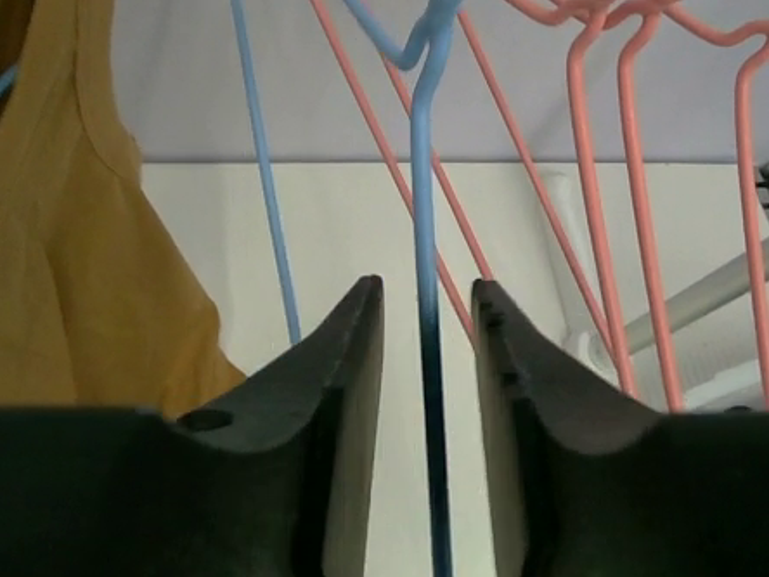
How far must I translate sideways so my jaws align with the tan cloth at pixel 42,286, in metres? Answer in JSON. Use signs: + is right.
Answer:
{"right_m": -0.187}
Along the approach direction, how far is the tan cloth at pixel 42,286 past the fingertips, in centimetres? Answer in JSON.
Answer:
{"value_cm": 9.4}
